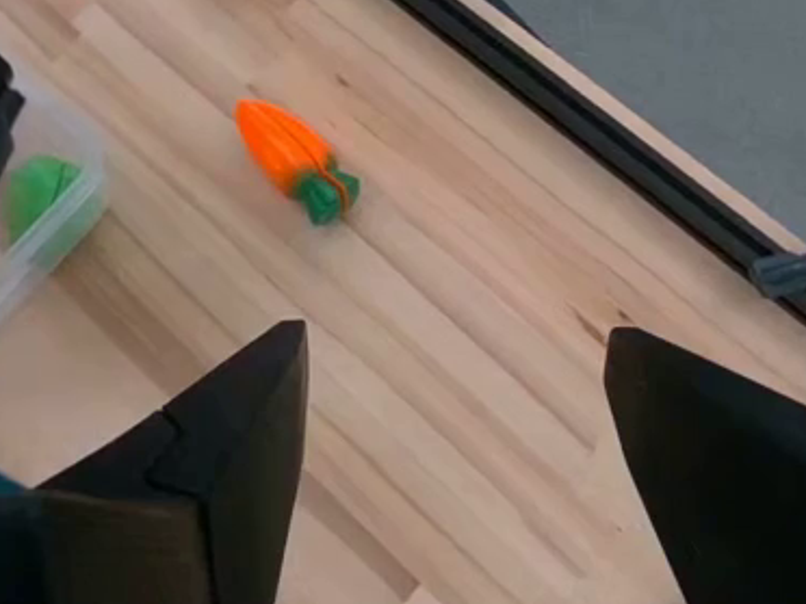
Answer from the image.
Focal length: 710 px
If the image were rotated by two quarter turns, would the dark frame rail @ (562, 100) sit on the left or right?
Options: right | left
left

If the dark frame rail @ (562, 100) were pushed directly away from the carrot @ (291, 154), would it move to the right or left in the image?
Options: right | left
right

